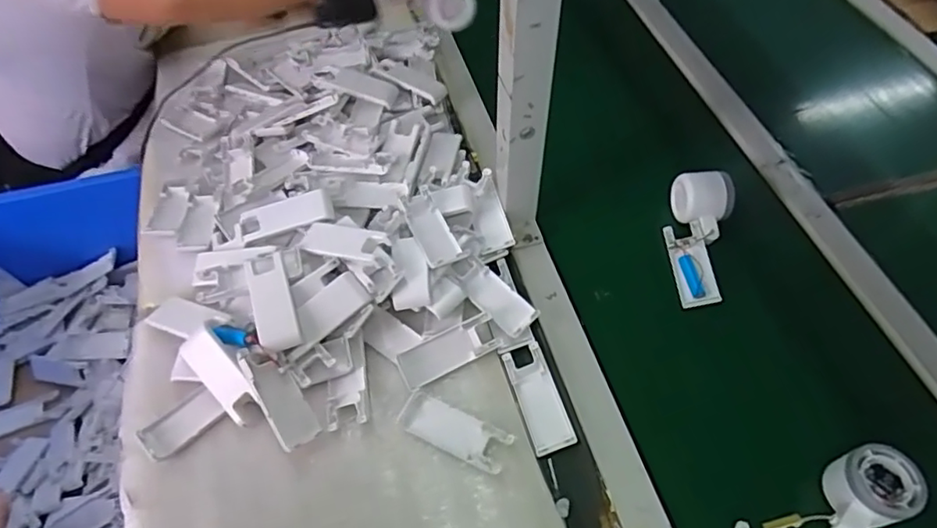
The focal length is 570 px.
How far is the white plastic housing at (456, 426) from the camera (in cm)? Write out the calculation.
Edge pixels: (398, 417), (501, 468)
Physical span ≈ 10.6 cm
Span in pixels = √((501 − 398)² + (468 − 417)²) = 115 px
Depth = focal length × physical span ÷ span in pixels = 570 × 10.6 ÷ 115 = 52.5 cm
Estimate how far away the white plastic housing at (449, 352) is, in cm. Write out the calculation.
Edge pixels: (401, 374), (496, 326)
Physical span ≈ 10.6 cm
Span in pixels = √((496 − 401)² + (374 − 326)²) = 106 px
Depth = focal length × physical span ÷ span in pixels = 570 × 10.6 ÷ 106 = 57.0 cm
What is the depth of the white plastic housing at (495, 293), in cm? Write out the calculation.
Edge pixels: (457, 262), (528, 326)
Physical span ≈ 10.0 cm
Span in pixels = √((528 − 457)² + (326 − 262)²) = 96 px
Depth = focal length × physical span ÷ span in pixels = 570 × 10.0 ÷ 96 = 59.4 cm
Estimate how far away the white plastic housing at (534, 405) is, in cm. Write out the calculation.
Edge pixels: (519, 345), (557, 450)
Physical span ≈ 10.7 cm
Span in pixels = √((557 − 519)² + (450 − 345)²) = 112 px
Depth = focal length × physical span ÷ span in pixels = 570 × 10.7 ÷ 112 = 54.5 cm
